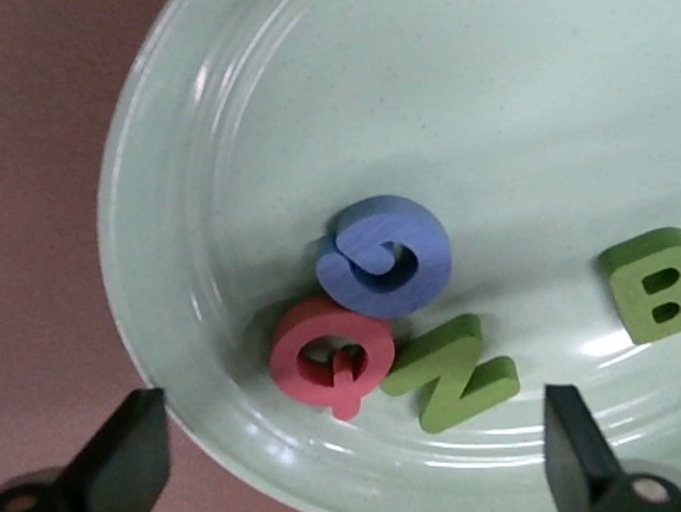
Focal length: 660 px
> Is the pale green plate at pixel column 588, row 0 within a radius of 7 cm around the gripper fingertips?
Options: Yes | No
No
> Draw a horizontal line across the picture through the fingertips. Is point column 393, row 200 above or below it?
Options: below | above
above
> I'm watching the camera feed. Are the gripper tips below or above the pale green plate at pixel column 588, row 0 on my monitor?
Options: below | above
below
